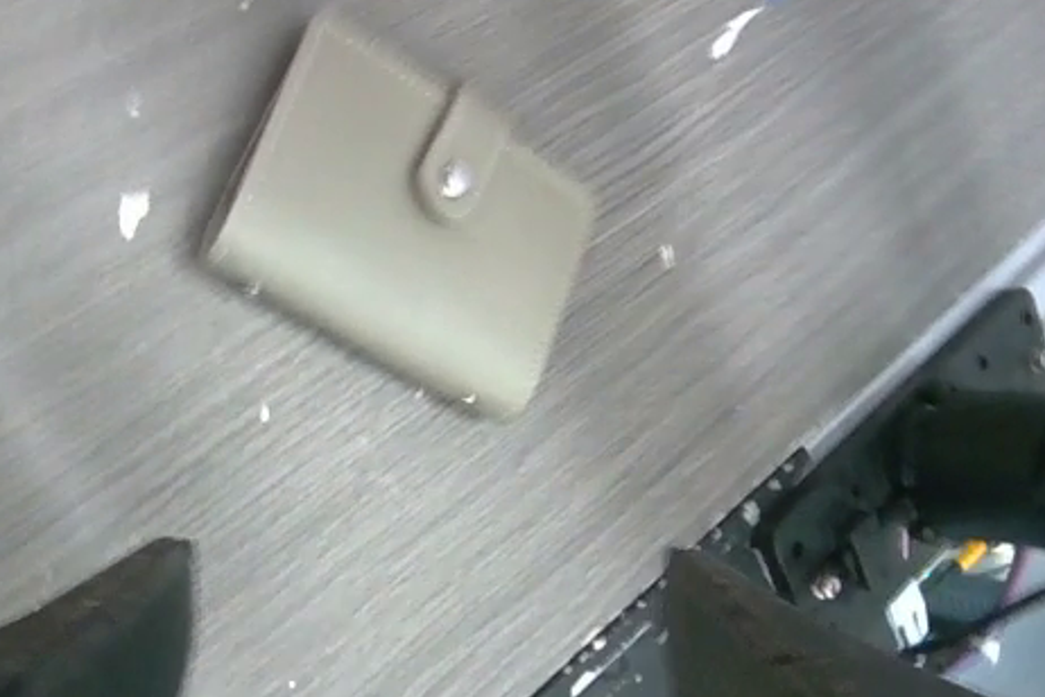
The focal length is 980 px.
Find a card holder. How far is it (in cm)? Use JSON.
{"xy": [399, 227], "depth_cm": 27.4}
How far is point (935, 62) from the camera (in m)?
0.419
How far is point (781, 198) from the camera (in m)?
0.375
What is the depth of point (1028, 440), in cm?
35.5
